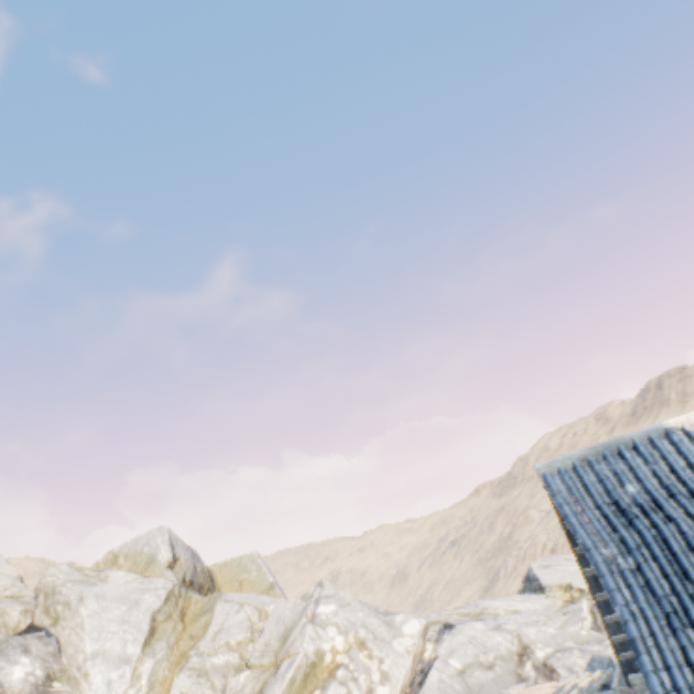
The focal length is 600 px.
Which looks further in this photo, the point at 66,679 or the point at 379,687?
the point at 66,679

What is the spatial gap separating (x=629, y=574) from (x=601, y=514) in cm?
95

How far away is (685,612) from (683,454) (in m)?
2.17

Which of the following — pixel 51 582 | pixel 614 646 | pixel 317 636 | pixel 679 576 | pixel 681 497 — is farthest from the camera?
pixel 51 582

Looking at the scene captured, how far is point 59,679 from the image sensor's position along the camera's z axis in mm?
21773

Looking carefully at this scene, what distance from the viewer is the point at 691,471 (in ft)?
24.7

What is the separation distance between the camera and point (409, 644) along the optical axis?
68.6ft

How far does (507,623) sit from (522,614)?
22.9 ft

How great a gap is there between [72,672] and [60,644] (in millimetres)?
1820

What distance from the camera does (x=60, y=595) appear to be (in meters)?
25.3

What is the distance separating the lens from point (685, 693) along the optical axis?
17.6 feet

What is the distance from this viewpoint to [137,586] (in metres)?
25.9

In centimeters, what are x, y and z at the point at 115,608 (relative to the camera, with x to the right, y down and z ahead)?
(-1037, 1175, 2448)

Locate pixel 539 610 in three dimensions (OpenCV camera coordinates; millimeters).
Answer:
(8412, 12177, 28067)

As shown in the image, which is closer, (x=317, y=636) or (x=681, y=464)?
(x=681, y=464)

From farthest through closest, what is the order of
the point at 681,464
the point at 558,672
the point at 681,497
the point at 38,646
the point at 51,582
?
the point at 51,582
the point at 38,646
the point at 558,672
the point at 681,464
the point at 681,497

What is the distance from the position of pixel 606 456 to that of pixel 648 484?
2.24ft

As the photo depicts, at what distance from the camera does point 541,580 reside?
30.7m

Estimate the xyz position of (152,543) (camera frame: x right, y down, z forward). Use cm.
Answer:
(-999, 1010, 2855)

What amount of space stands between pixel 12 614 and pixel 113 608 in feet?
17.6

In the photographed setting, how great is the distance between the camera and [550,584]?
1180 inches

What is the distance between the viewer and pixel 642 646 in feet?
19.2

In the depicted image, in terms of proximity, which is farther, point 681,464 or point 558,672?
point 558,672
